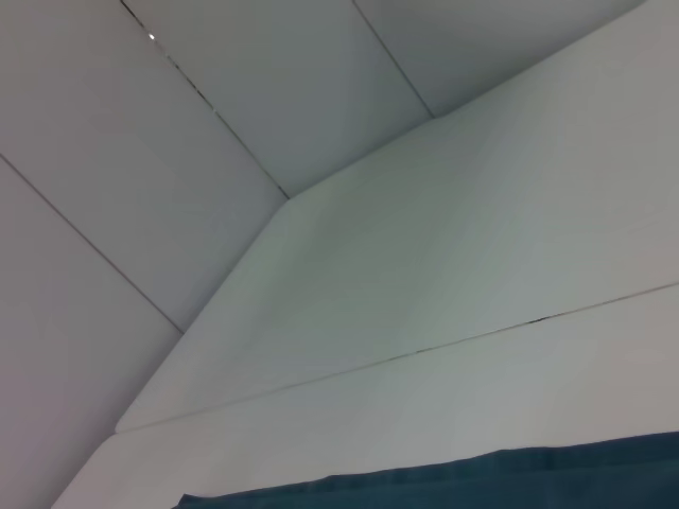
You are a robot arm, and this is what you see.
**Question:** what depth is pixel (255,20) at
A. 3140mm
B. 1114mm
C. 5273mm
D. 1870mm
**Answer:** B. 1114mm

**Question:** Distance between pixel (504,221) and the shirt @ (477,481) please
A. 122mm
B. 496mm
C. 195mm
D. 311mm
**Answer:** D. 311mm

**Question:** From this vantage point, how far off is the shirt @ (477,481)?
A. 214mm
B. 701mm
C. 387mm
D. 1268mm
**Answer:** C. 387mm

